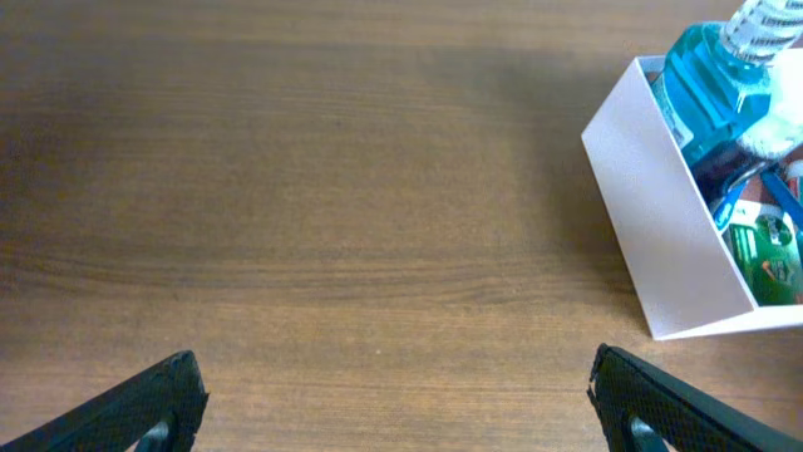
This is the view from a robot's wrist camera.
What offset, measured in the gripper's frame, separates the fingertips from the blue bottle located at (712, 89)? A rough figure will do. Tell me briefly. -> You'd move 19 cm to the right, 4 cm up and 19 cm forward.
Suppose you drive the end effector forward by 9 cm. Would you still come up short of the green-and-white Dettol soap pack? -> Yes
In the left-right direction, how far is the green-and-white Dettol soap pack from the fingers? A rough figure will do. Tell me briefly. -> 27 cm to the right, roughly.
